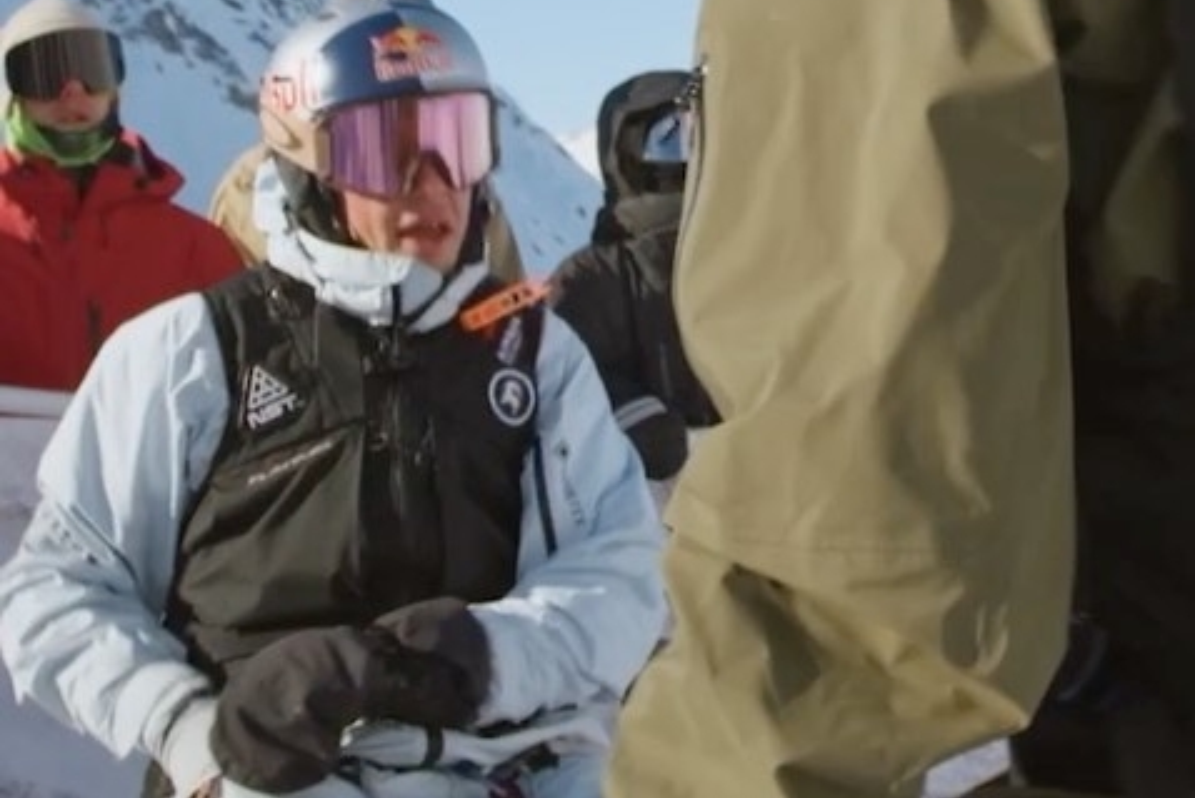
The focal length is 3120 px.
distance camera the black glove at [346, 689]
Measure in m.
2.64
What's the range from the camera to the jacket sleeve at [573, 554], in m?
2.94
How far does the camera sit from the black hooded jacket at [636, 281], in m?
4.36
